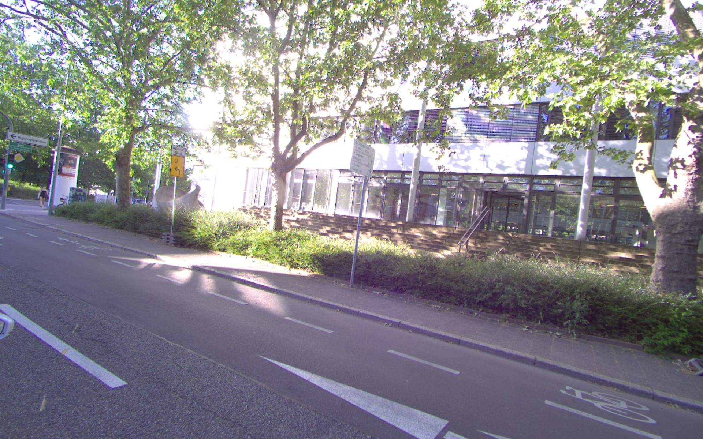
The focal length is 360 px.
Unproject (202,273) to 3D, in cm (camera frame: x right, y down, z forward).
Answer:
(-395, 110, 945)

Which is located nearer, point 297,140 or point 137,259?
point 137,259

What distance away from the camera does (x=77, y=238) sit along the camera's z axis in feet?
43.2

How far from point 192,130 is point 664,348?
19521mm

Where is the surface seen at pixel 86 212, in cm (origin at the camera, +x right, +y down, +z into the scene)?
(-1319, -83, 1786)

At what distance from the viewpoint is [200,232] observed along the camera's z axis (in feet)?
41.8

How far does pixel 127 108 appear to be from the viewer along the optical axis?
15.3m

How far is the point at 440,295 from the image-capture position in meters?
8.50

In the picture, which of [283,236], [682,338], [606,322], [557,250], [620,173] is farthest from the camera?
[620,173]

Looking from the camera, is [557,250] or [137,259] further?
[557,250]

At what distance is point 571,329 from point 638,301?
119 centimetres

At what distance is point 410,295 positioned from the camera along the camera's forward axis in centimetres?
870

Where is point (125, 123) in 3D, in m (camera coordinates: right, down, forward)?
(-10.60, -4.77, 16.86)

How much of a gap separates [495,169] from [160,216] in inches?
660

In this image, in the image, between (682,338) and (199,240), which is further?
(199,240)

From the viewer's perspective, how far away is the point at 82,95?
16.5 metres

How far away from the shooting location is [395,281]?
893 cm

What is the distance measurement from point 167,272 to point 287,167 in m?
4.94

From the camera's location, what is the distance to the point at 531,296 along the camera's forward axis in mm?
7498

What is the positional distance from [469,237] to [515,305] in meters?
6.81

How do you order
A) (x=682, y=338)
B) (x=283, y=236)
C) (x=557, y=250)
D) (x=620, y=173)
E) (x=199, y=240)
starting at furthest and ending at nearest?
(x=620, y=173)
(x=557, y=250)
(x=199, y=240)
(x=283, y=236)
(x=682, y=338)

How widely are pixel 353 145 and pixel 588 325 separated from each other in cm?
598

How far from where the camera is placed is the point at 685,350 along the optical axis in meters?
5.99
